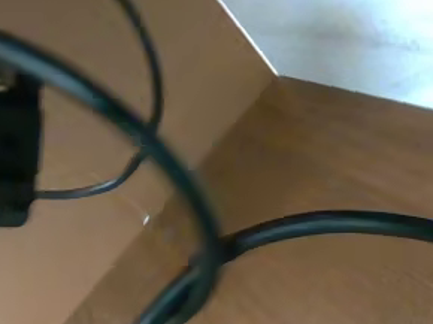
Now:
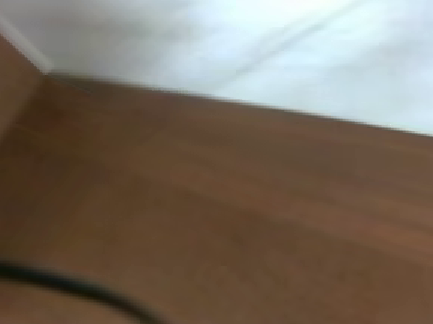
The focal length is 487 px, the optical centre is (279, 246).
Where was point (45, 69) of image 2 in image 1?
[275, 74]
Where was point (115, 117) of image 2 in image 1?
[333, 120]
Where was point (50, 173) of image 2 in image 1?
[266, 168]
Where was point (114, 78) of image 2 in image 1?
[336, 83]
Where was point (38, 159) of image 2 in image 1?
[256, 153]
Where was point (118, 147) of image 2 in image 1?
[333, 149]
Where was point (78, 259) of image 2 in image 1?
[284, 250]
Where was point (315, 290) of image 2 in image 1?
out of view
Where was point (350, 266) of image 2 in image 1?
out of view
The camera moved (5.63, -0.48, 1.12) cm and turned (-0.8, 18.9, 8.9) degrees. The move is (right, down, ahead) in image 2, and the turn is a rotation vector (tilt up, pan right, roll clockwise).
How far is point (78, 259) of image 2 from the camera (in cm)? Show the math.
Match in image 1: (284, 250)
Lens distortion: small
Corrected for the turn = (284, 250) rotated by (0.8, -18.9, -8.9) degrees = (119, 255)
Parallax in x = 119 - 78 = 41 px
Pixels from centre = 119 - 279 = -160 px
Depth = (focal length × move right - pixels from centre × move ahead) / parallax = (487 × 5.63 - (-160) × 1.12) / 41 = (2741.81 - (-179.2)) / 41 = 2921.01 / 41 = 71.2 cm
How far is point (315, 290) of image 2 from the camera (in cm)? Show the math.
Match in image 1: out of view, so can't triangulate
Depth ≈ 52.7 cm
